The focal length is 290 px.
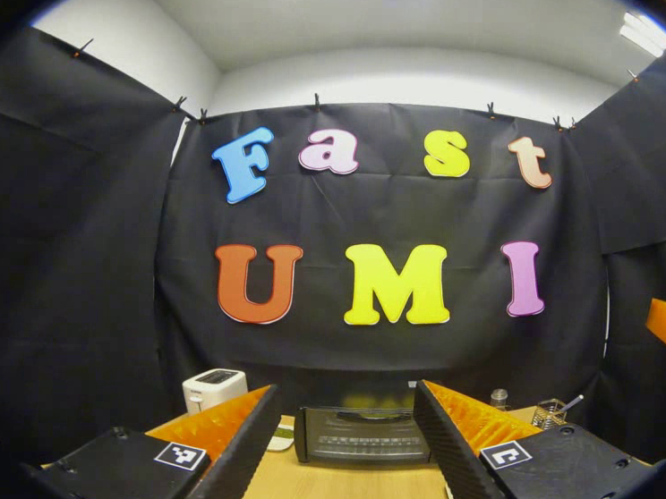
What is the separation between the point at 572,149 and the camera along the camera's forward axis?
0.896 meters

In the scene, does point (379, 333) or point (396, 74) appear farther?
point (396, 74)

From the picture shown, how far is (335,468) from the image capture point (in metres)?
0.449

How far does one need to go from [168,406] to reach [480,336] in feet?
3.848

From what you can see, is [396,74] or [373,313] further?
[396,74]

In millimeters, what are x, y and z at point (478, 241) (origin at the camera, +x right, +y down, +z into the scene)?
(490, -34, 879)

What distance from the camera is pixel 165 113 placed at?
3.082 feet

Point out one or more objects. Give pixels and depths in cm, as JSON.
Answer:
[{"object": "white toaster", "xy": [214, 389], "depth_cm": 58.4}, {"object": "electric oven", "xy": [362, 434], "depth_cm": 46.5}]

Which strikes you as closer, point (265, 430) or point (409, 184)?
point (265, 430)

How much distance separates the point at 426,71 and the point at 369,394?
228.2 centimetres

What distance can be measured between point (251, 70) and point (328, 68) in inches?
27.12

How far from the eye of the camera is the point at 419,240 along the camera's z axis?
92.6 centimetres

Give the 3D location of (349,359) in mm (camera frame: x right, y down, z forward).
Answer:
(48, 386, 820)

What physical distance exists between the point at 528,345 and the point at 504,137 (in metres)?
0.950

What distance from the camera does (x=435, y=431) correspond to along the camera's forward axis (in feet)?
0.312

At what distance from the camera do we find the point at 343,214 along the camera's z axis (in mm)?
974

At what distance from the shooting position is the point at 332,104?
1.123m

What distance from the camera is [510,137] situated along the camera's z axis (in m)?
0.963
